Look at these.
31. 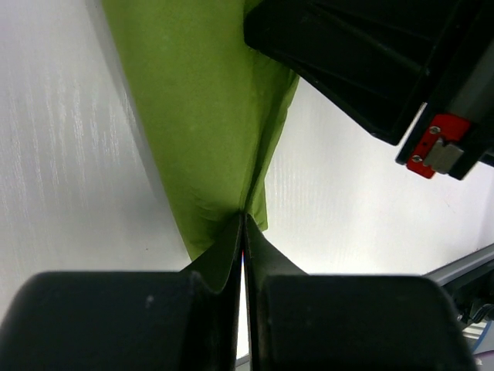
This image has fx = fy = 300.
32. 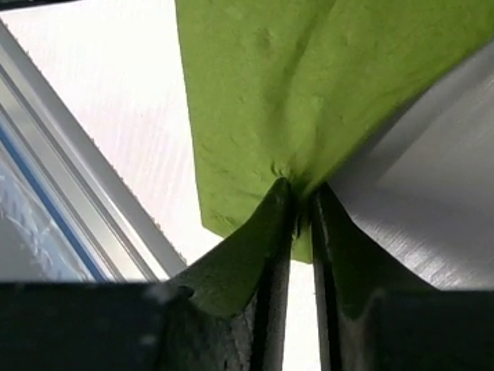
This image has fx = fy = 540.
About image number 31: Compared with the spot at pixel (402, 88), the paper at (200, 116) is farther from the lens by 3.6 cm.
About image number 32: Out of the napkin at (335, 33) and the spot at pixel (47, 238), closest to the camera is the napkin at (335, 33).
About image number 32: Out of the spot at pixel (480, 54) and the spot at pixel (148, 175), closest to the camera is the spot at pixel (480, 54).
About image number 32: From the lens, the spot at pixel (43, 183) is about 30.9 cm away.
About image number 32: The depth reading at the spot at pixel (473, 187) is 11.4 cm.
